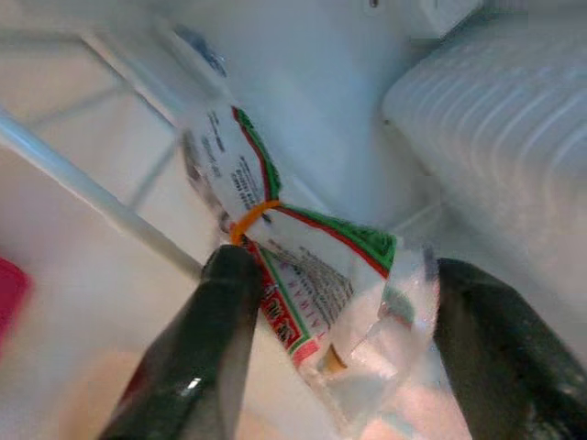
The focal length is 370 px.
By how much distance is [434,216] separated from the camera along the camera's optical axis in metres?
0.372

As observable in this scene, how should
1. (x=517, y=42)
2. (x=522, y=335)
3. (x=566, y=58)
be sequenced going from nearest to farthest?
1. (x=522, y=335)
2. (x=566, y=58)
3. (x=517, y=42)

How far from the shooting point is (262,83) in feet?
0.971

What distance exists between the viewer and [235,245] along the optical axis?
9.6 centimetres

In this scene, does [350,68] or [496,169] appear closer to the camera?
[496,169]

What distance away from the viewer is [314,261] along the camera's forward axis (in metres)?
0.084

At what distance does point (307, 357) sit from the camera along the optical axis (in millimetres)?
82

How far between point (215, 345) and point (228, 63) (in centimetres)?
26.4

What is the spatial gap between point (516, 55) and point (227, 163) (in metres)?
0.177

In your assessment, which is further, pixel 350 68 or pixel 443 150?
pixel 350 68

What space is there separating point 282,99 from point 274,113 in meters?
0.013

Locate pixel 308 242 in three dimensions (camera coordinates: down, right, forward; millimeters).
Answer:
(6, 3, 86)

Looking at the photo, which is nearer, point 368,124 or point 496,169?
point 496,169

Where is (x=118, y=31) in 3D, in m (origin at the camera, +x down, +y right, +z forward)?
(-0.095, -0.090, 0.190)

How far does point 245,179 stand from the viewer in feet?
0.351

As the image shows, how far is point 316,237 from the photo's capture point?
0.279 ft

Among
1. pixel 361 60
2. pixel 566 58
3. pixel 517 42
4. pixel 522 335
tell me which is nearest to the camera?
pixel 522 335

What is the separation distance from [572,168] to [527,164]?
2.3 cm

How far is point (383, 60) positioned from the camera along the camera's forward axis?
11.69 inches

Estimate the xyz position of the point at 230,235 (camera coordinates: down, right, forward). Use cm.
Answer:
(0.5, -1.7, 10.1)

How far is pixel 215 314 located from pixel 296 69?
0.265m

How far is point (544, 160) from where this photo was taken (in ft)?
0.463
